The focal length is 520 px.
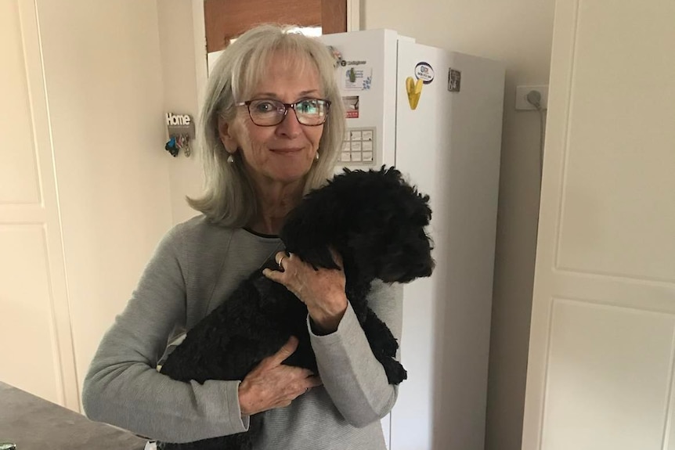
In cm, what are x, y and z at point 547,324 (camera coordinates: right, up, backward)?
(62, -29, -154)

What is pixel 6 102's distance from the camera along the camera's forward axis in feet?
7.51

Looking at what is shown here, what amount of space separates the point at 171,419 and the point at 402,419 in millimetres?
1094

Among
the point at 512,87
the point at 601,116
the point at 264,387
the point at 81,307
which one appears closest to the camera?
the point at 264,387

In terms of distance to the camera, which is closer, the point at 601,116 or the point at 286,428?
the point at 286,428

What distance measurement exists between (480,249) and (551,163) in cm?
58

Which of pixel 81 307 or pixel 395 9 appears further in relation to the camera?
pixel 81 307

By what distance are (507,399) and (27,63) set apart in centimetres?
255

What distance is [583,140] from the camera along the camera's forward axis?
4.67ft

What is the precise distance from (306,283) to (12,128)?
212 centimetres

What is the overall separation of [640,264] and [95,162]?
2464mm

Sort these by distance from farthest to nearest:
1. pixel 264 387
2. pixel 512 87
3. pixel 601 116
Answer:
1. pixel 512 87
2. pixel 601 116
3. pixel 264 387

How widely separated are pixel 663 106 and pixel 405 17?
1.16 metres

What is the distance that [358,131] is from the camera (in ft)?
4.93

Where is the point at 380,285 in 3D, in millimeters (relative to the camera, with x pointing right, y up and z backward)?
(79, -109, -946)

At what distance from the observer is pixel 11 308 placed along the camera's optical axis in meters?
2.42

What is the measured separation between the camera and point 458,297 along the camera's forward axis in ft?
6.25

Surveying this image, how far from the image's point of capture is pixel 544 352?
5.11 feet

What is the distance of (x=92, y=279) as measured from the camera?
270cm

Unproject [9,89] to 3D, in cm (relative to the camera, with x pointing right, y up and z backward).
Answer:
(-144, 60, -229)

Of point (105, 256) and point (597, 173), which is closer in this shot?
point (597, 173)

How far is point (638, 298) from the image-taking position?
1.40m

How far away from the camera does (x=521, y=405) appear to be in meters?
2.15
